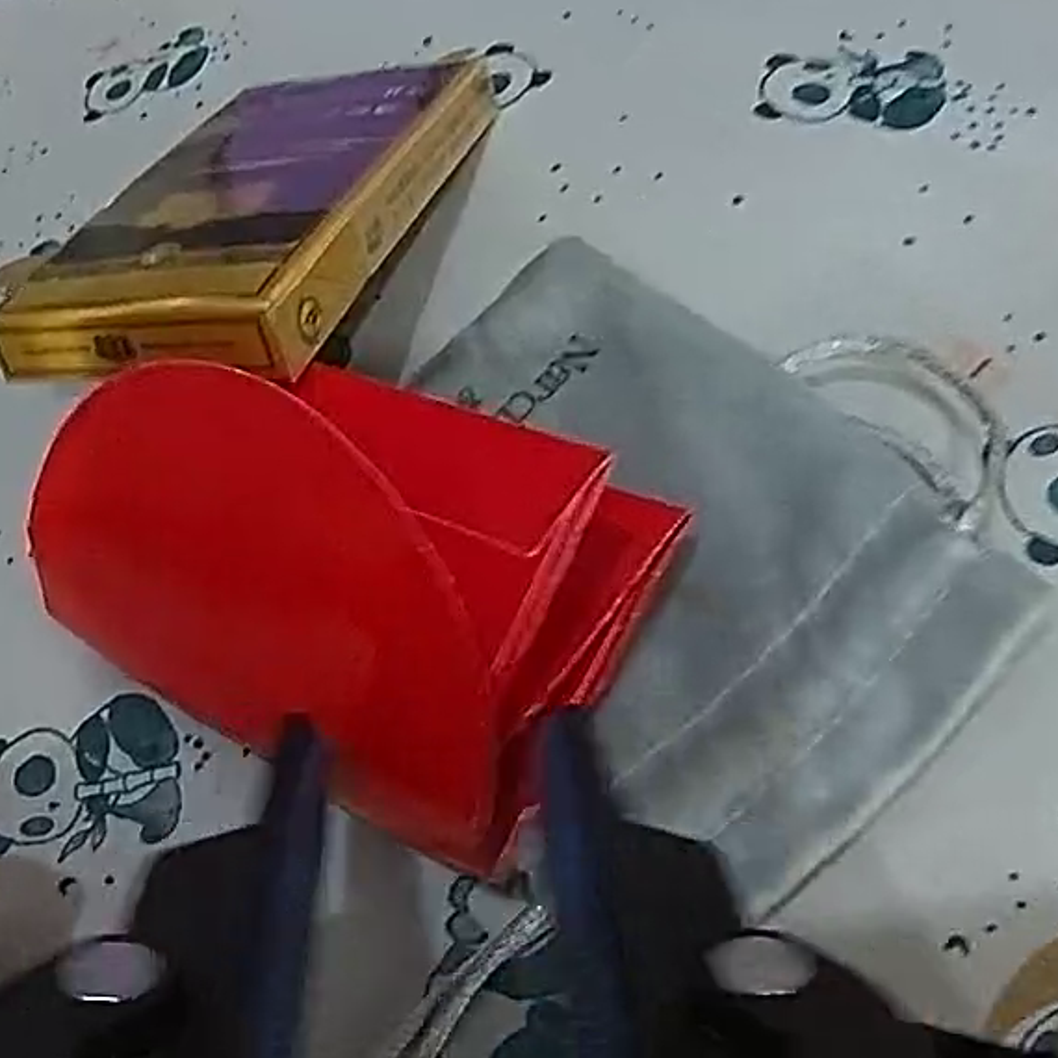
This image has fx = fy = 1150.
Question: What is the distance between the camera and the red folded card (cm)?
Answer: 12.4

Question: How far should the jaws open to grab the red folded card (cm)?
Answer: 4.8

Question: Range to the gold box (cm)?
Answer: 15.9

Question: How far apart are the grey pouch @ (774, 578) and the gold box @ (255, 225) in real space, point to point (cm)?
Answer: 8.6

